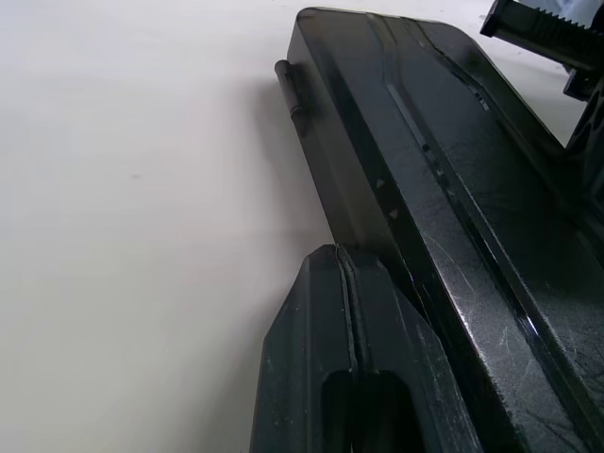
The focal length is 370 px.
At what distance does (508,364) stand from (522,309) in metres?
0.014

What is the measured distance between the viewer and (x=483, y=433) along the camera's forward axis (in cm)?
6.2

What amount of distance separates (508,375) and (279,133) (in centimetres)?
10.5

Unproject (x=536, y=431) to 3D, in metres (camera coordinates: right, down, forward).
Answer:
(0.039, 0.034, 0.062)

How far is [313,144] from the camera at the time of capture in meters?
0.124

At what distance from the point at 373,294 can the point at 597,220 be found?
80 millimetres

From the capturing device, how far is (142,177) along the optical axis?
110 mm

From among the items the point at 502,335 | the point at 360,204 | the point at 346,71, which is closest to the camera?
the point at 502,335

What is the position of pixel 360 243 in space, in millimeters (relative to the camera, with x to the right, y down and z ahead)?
(15, 4, 94)

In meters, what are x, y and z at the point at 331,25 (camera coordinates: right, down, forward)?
(0.011, -0.075, 0.136)

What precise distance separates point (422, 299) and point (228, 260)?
5.0cm

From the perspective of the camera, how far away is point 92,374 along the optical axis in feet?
0.256

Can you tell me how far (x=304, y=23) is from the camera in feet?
0.443

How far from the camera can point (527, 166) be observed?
11.0cm

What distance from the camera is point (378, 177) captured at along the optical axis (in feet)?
0.300

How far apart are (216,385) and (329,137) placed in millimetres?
74

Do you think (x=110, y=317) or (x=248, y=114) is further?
(x=248, y=114)

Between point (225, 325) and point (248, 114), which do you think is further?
point (248, 114)

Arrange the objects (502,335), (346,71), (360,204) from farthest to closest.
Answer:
(346,71)
(360,204)
(502,335)

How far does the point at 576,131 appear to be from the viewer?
129 millimetres

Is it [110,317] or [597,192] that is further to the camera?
[597,192]

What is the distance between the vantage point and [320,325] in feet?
0.205

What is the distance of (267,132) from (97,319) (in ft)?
0.275
